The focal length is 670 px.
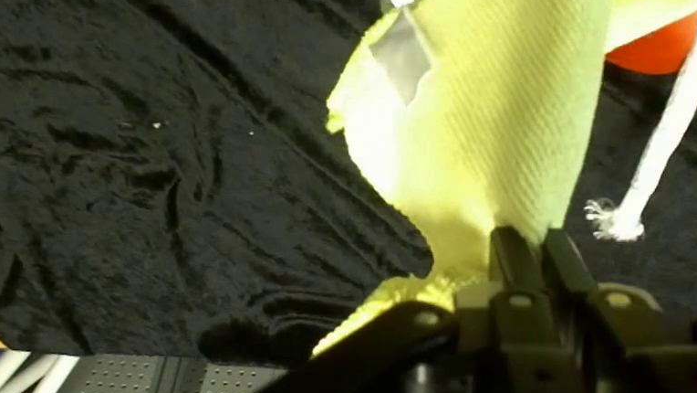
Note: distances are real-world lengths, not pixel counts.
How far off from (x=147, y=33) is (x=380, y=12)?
15.6 centimetres

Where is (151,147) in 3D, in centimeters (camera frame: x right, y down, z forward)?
(-14.4, -3.6, 51.1)

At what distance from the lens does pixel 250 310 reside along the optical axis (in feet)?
2.034

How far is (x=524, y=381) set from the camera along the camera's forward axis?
0.094 m

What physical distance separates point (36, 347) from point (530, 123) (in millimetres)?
704

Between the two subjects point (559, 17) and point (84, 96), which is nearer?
point (559, 17)

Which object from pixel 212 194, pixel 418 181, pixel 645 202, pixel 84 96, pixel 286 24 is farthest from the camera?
pixel 212 194

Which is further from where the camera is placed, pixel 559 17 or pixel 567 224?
pixel 567 224

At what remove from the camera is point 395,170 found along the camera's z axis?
0.188 meters

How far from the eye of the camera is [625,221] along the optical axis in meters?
0.454

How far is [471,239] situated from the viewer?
169 millimetres

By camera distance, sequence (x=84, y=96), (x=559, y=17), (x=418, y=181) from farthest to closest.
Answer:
(x=84, y=96) > (x=418, y=181) > (x=559, y=17)

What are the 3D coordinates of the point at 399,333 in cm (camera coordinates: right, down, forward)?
(0.9, 2.4, 11.6)

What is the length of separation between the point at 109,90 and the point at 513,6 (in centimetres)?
38.0

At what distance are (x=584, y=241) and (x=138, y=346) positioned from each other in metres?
0.455

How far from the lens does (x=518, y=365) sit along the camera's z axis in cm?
9.8

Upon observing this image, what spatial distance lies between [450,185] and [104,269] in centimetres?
51.4

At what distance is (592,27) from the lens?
0.160 m

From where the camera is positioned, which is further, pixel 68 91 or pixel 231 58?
pixel 68 91

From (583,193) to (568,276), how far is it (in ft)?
1.112

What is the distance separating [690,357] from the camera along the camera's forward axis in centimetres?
9.8

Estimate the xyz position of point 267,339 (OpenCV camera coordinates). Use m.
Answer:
(-0.072, 0.130, 0.621)

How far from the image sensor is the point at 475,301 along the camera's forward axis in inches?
5.29
